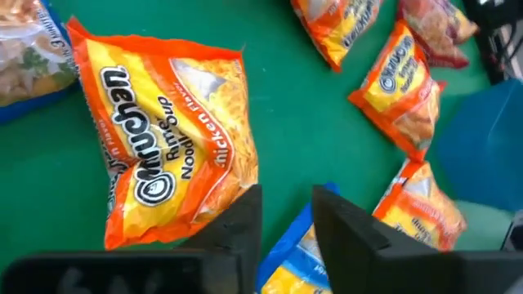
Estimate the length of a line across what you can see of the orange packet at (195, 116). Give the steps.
True span: about 9.6 cm
Edge pixels: (99, 133), (248, 107)
Span in the image = sqrt((248 - 99)^2 + (133 - 107)^2) = 151 px
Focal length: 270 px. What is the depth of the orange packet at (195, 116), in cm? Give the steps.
Depth = focal length * true span / span in the image = 270 * 9.6 / 151 = 17.2 cm
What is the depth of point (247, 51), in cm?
23.7
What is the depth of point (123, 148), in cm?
14.8
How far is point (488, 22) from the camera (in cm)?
47.3
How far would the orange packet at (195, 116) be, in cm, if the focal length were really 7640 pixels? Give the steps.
Depth = focal length * true span / span in the image = 7640 * 9.6 / 151 = 485.7 cm
